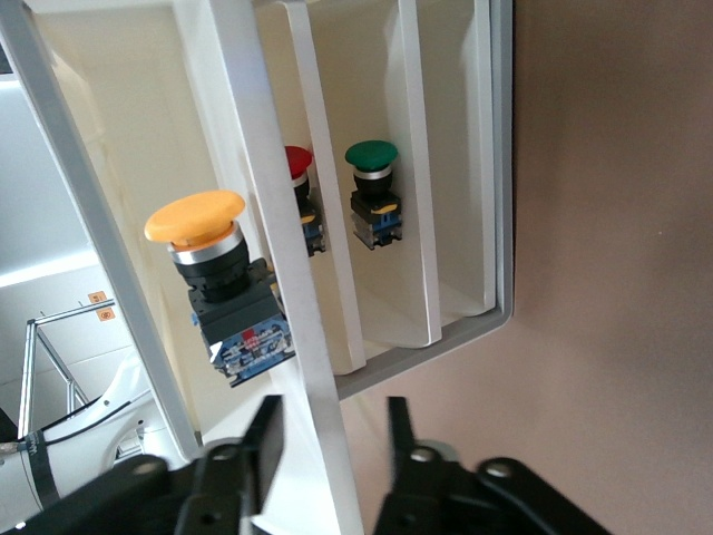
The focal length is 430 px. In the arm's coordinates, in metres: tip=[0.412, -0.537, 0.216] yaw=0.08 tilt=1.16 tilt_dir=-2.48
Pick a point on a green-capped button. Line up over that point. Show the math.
Green-capped button: at (372, 155)
Spot straight below the gripper: (677, 270)
Error right in the image: about -0.171 m
Error up in the image: about 0.033 m
Image right, in the arm's axes = (cos(yaw), sin(yaw)) = (cos(0.08), sin(0.08)) = (0.997, 0.080)
Image up, in the arm's axes = (-sin(yaw), cos(yaw)) = (-0.080, 0.997)
Move = error right * image right + error up * image up = -0.171 * (0.997, 0.080) + 0.033 * (-0.080, 0.997) = (-0.173, 0.019) m
New position = tip + move = (0.412, -0.537) + (-0.173, 0.019) = (0.239, -0.518) m
Length of the move = sqrt((-0.173)^2 + 0.019^2) = 0.174 m
Lined up before moving (within 0.02 m)? 0.174 >= 0.02, so no
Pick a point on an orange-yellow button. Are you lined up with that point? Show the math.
Orange-yellow button: at (196, 220)
Spot straight below the gripper: (677, 270)
Error right in the image: about -0.098 m
Error up in the image: about 0.051 m
Image right, in the arm's axes = (cos(yaw), sin(yaw)) = (cos(0.08), sin(0.08)) = (0.997, 0.080)
Image up, in the arm's axes = (-sin(yaw), cos(yaw)) = (-0.080, 0.997)
Move = error right * image right + error up * image up = -0.098 * (0.997, 0.080) + 0.051 * (-0.080, 0.997) = (-0.102, 0.043) m
New position = tip + move = (0.412, -0.537) + (-0.102, 0.043) = (0.310, -0.494) m
Length of the move = sqrt((-0.102)^2 + 0.043^2) = 0.111 m
Lined up (within 0.02 m)? 0.111 >= 0.02, so no
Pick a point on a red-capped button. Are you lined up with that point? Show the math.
Red-capped button: at (298, 156)
Spot straight below the gripper: (677, 270)
Error right in the image: about -0.172 m
Error up in the image: about 0.043 m
Image right, in the arm's axes = (cos(yaw), sin(yaw)) = (cos(0.08), sin(0.08)) = (0.997, 0.080)
Image up, in the arm's axes = (-sin(yaw), cos(yaw)) = (-0.080, 0.997)
Move = error right * image right + error up * image up = -0.172 * (0.997, 0.080) + 0.043 * (-0.080, 0.997) = (-0.175, 0.029) m
New position = tip + move = (0.412, -0.537) + (-0.175, 0.029) = (0.237, -0.508) m
Length of the move = sqrt((-0.175)^2 + 0.029^2) = 0.177 m
Lined up (within 0.02 m)? 0.177 >= 0.02, so no
